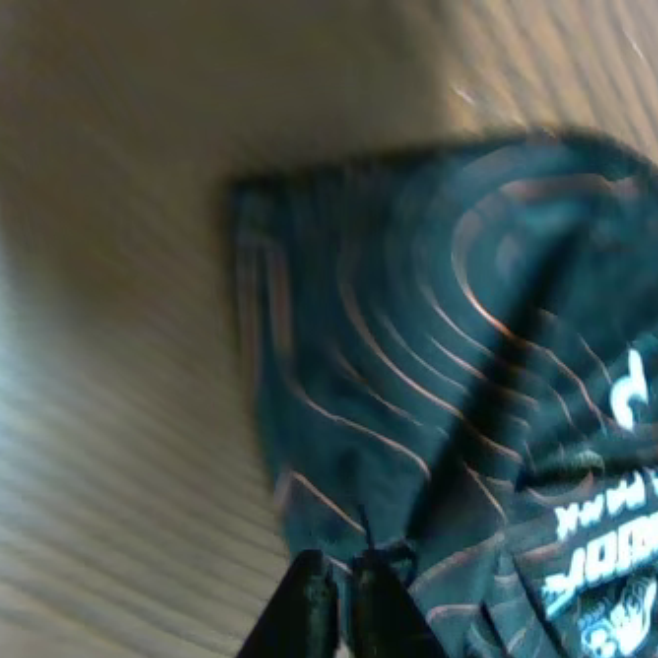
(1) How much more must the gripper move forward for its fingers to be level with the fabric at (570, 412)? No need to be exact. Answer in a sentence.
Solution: Along where the gripper points, the separation between its tips and the fabric at (570, 412) is 147mm.
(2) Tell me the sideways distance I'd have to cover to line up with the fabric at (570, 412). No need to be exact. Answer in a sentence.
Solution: Measured sideways from the fingers, the position of the fabric at (570, 412) is 91mm to the right.
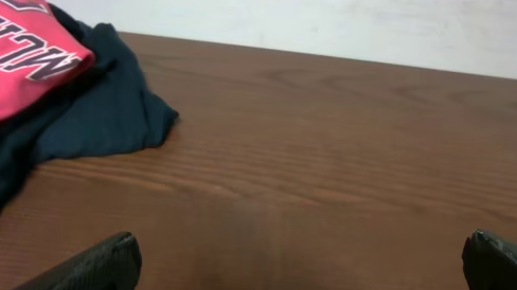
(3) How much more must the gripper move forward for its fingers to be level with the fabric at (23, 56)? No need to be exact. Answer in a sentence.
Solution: Along where the gripper points, the separation between its tips and the fabric at (23, 56) is 220mm.
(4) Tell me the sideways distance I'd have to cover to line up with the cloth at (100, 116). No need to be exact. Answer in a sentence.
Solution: Measured sideways from the fingers, the position of the cloth at (100, 116) is 200mm to the left.
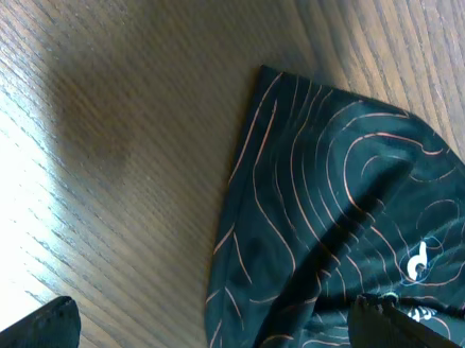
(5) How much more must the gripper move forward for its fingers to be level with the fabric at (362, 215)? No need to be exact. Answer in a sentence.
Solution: Along where the gripper points, the separation between its tips and the fabric is 119mm.
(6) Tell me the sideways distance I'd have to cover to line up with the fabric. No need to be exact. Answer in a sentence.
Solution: Measured sideways from the fingers, the position of the fabric is 94mm to the right.
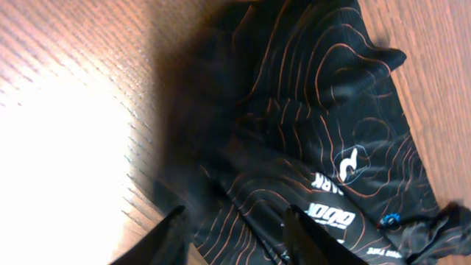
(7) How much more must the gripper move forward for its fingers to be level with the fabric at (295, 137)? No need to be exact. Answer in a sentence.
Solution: Along where the gripper points, the separation between its tips and the fabric at (295, 137) is 86mm.
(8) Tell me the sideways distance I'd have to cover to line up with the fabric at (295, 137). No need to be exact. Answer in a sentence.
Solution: Measured sideways from the fingers, the position of the fabric at (295, 137) is 43mm to the right.
